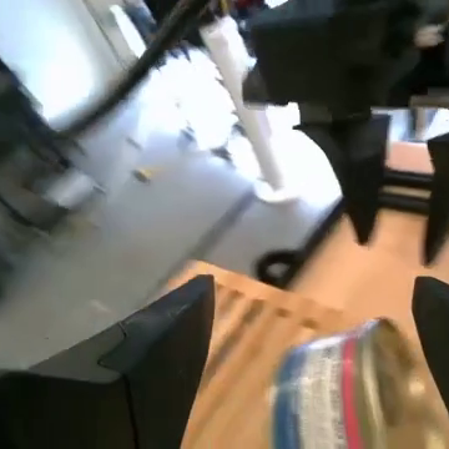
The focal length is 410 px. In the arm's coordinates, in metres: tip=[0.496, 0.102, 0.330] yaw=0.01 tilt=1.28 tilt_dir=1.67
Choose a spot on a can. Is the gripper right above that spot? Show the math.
Can: pixel (349, 404)
Where the gripper would land: (343, 388)
Gap right in the image: about 0.001 m
Gap up in the image: about -0.005 m
Image right, in the arm's axes = (cos(yaw), sin(yaw)) = (cos(0.01), sin(0.01)) = (1.000, 0.010)
Image up, in the arm's axes = (-sin(yaw), cos(yaw)) = (-0.010, 1.000)
Move = gap right * image right + gap up * image up = 0.001 * (1.000, 0.010) + (-0.005) * (-0.010, 1.000) = (0.001, -0.005) m
New position = tip + move = (0.496, 0.102) + (0.001, -0.005) = (0.497, 0.097) m
Length of the move = sqrt(0.001^2 + (-0.005)^2) = 0.005 m
Lined up (within 0.02 m)? 0.005 < 0.02, so yes
